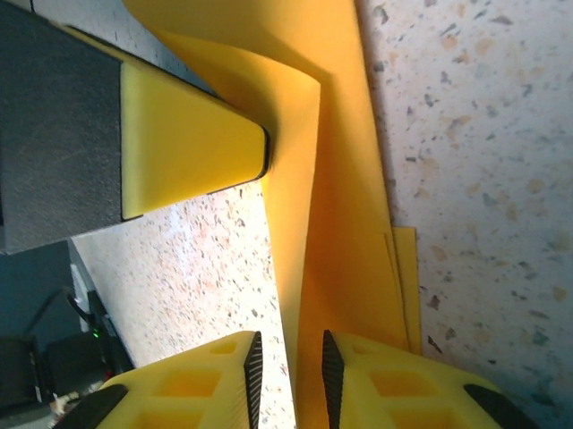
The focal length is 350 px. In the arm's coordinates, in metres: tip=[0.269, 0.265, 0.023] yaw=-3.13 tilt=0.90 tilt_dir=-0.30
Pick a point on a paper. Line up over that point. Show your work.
Paper: pixel (283, 60)
Spot straight below the gripper: (319, 335)
Gap right in the image: about -0.014 m
Gap up in the image: about 0.075 m
Image right, in the arm's axes = (cos(yaw), sin(yaw)) = (cos(-3.13), sin(-3.13)) = (-1.000, -0.012)
Image up, in the arm's axes = (-sin(yaw), cos(yaw)) = (0.012, -1.000)
Move = gap right * image right + gap up * image up = -0.014 * (-1.000, -0.012) + 0.075 * (0.012, -1.000) = (0.015, -0.075) m
Target = tip + move = (0.269, 0.265) + (0.015, -0.075) = (0.284, 0.190) m
Length of the move = sqrt(0.015^2 + (-0.075)^2) = 0.076 m
Lined up already (within 0.02 m)? 0.076 >= 0.02, so no
